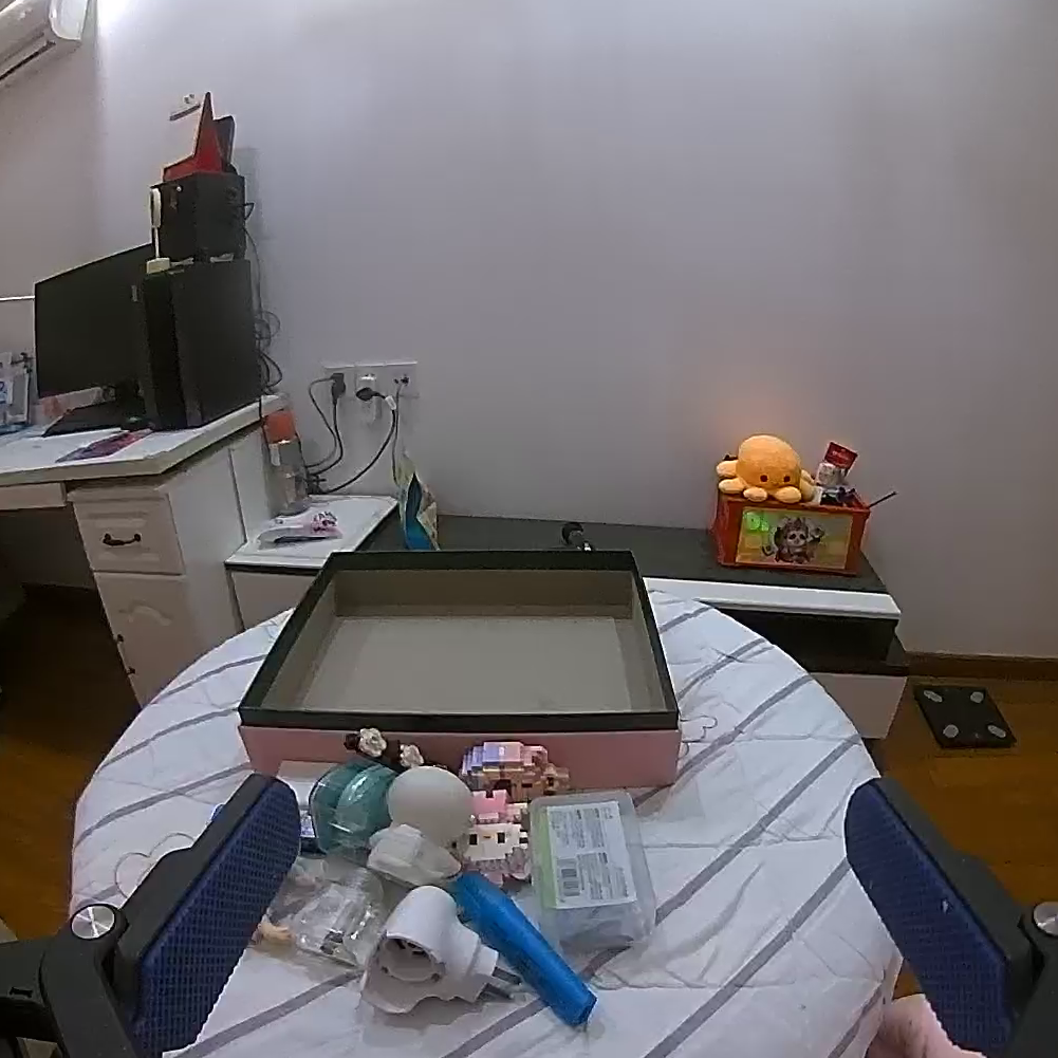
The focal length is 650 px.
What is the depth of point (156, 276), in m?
1.062
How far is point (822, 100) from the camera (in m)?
1.066
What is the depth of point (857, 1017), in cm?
25.2
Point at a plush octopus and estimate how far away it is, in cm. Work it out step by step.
Position in the image: (766, 467)
Edges: (767, 502), (769, 436)
Size in pixels = sqrt((769 - 767)^2 + (502 - 436)^2) = 66 px
Actual size: about 13.9 cm
Distance = focal length * actual size / size in pixels = 650 * 13.9 / 66 = 136.9 cm
